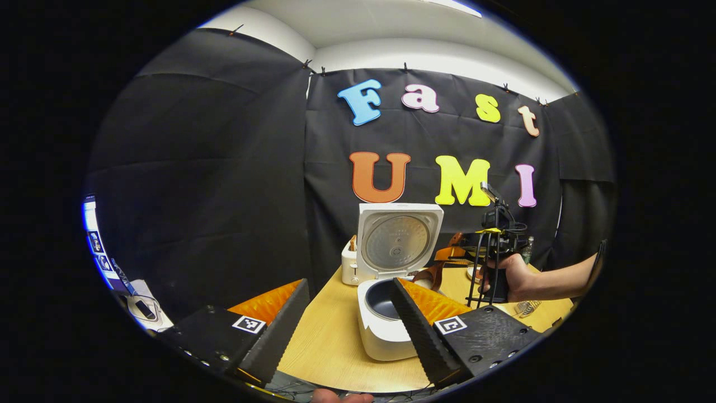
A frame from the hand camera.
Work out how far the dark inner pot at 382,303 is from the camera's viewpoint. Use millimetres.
463
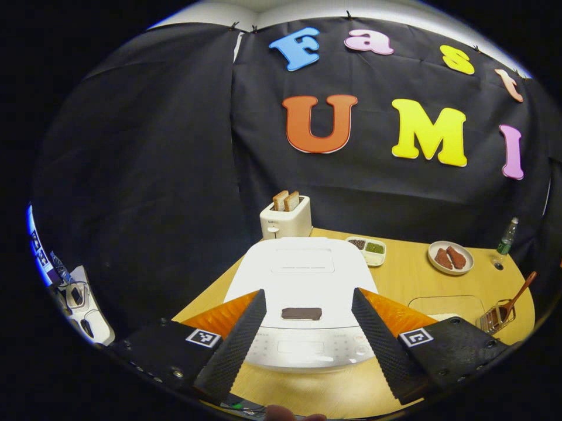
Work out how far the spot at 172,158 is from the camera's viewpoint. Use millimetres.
643
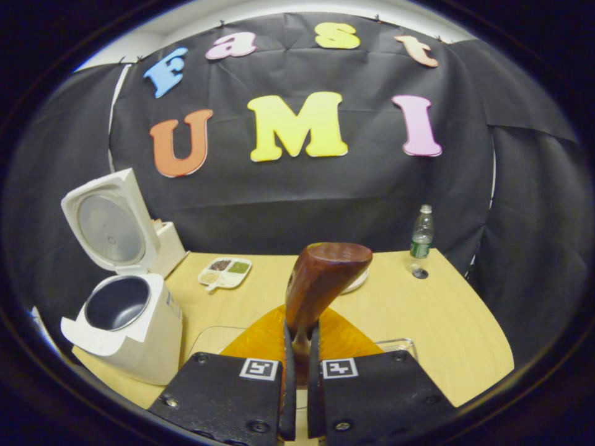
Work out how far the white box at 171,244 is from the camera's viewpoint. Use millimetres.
623
